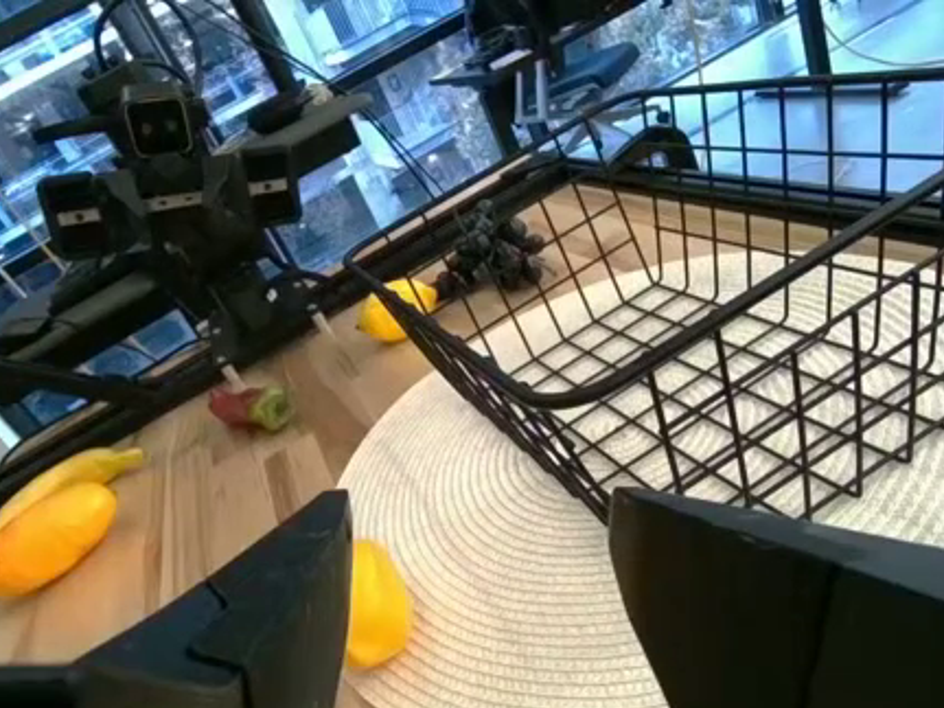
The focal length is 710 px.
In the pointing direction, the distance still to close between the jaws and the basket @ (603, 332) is 14.8 in.
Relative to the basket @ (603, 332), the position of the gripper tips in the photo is lower.
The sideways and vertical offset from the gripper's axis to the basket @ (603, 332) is 4.4 in to the right and 3.0 in down.
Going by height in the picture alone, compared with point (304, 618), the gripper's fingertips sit higher.
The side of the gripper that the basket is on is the right.
